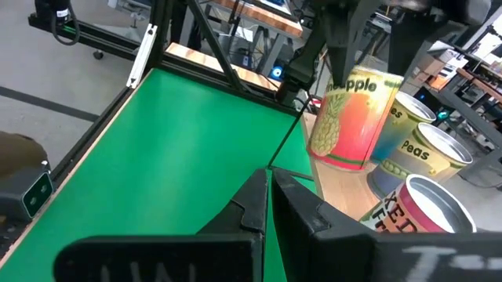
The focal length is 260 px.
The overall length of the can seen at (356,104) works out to 9.5 centimetres.
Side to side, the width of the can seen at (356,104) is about 6.1 centimetres.
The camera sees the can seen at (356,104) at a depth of 23.3 centimetres.
